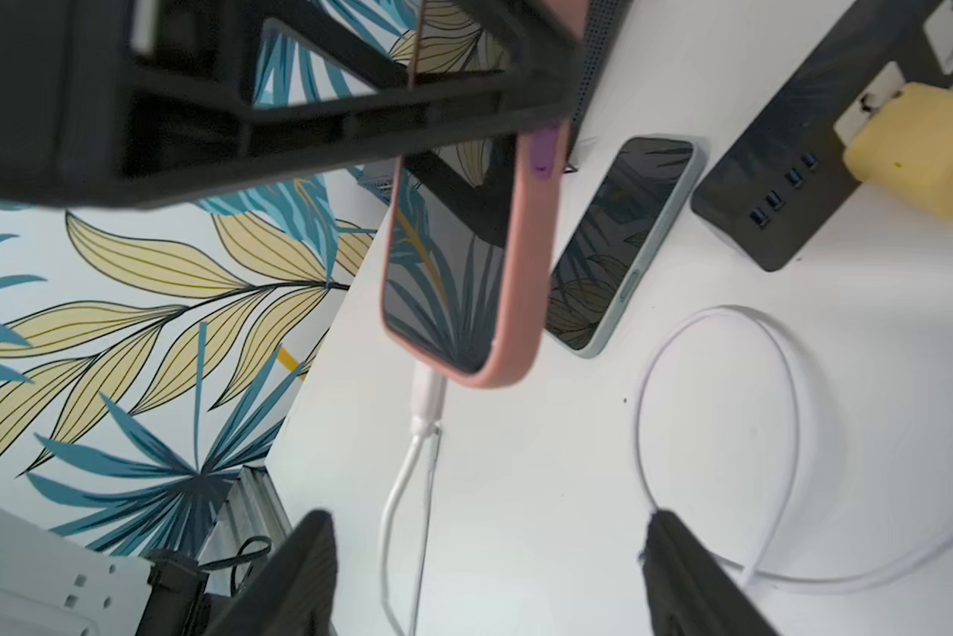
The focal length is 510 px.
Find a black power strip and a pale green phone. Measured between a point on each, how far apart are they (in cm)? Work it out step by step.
Black power strip: at (874, 88), depth ≈ 21.7 cm
Pale green phone: at (622, 246), depth ≈ 33.4 cm
Difference in the image plane ≈ 9.9 cm
Depth difference = 33.4 - 21.7 = 11.7 cm
Total distance = √(difference in the image plane² + depth difference²) = √(9.9² + 11.7²) = 15.3 cm
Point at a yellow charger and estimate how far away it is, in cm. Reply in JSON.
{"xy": [937, 157], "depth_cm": 19.7}
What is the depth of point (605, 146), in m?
0.417
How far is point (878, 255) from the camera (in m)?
0.224
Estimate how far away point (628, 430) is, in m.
0.281
